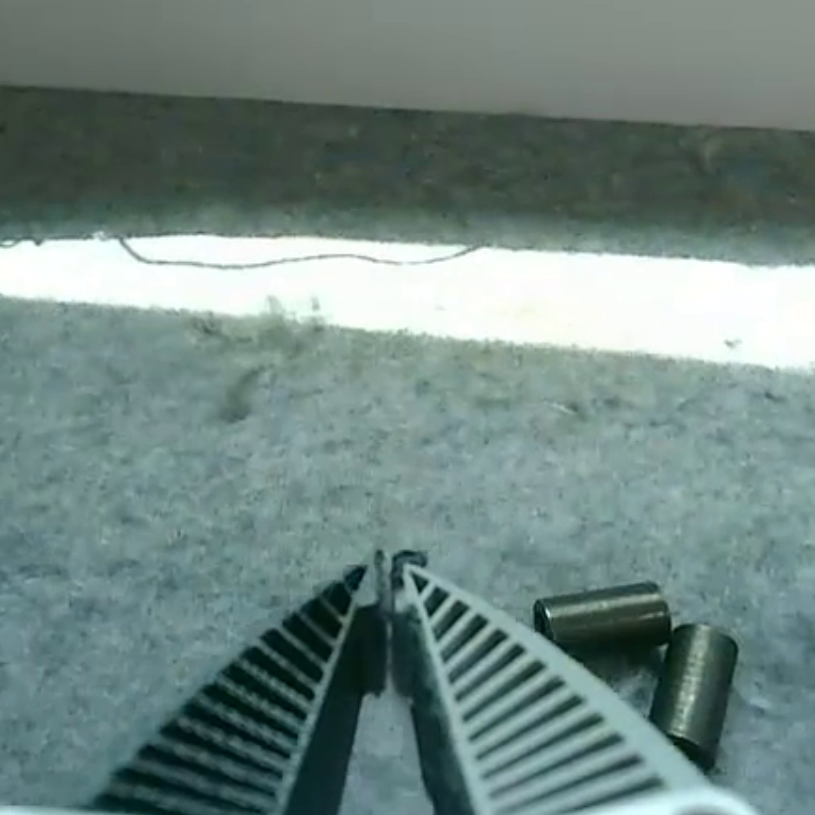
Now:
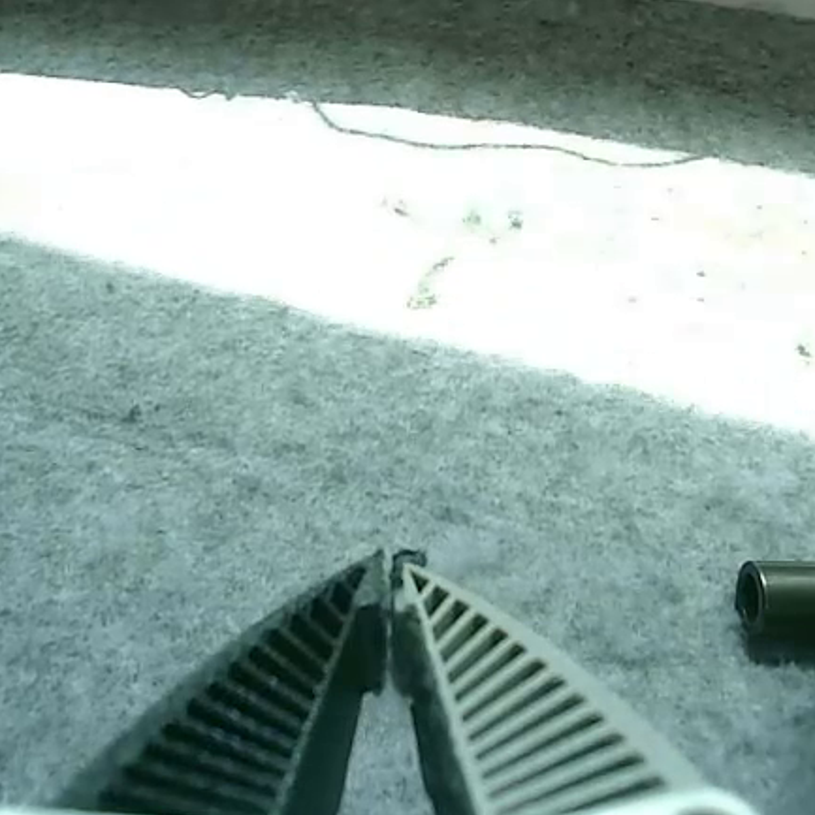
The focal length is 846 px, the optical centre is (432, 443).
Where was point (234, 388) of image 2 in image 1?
[63, 518]
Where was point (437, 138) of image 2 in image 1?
[240, 258]
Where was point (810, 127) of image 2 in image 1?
[569, 211]
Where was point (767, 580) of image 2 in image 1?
[551, 614]
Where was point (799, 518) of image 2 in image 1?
[582, 554]
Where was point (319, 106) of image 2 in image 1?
[125, 241]
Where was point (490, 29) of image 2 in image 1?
[281, 154]
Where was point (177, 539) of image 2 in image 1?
[19, 668]
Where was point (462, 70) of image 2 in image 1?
[258, 195]
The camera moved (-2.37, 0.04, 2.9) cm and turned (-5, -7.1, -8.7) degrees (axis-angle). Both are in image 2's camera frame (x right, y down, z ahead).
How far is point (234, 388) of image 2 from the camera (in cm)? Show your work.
Match in image 1: (63, 518)
Lens distortion: small
With the camera's turn undone = (63, 518) rotated by (5, 7.1, 8.7) degrees = (181, 396)
Shift in x = 181 - 234 = -53 px
Pixels from centre = 181 - 432 = -251 px
Depth = (focal length × move right - pixels from centre × move ahead) / shift = (846 × (-2.37) - (-251) × 2.9) / (-53) = (-2005.02 - (-727.9)) / (-53) = -1277.12 / (-53) = 24.1 cm
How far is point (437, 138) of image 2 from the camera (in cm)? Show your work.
Match in image 1: (240, 258)
Lens distortion: small
With the camera's turn undone = (240, 258) rotated by (5, 7.1, 8.7) degrees = (380, 164)
Shift in x = 380 - 437 = -57 px
Pixels from centre = 380 - 432 = -52 px
Depth = (focal length × move right - pixels from centre × move ahead) / shift = (846 × (-2.37) - (-52) × 2.9) / (-57) = (-2005.02 - (-150.8)) / (-57) = -1854.22 / (-57) = 32.5 cm
